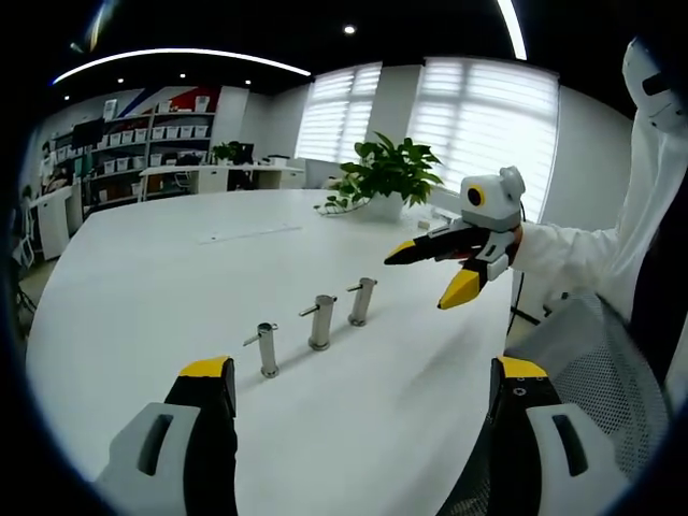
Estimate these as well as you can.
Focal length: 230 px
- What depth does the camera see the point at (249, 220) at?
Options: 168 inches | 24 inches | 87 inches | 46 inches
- 24 inches
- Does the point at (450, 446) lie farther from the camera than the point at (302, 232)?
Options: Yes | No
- No
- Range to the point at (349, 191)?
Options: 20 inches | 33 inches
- 33 inches
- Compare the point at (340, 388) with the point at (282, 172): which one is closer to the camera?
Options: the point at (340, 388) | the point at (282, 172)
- the point at (340, 388)
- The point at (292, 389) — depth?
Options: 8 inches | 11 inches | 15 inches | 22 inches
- 8 inches
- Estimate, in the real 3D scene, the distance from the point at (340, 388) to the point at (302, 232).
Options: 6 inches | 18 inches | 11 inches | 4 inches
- 18 inches
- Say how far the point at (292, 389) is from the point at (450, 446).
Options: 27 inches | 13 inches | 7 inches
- 7 inches
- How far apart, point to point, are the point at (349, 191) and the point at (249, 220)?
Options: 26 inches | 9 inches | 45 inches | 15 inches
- 15 inches
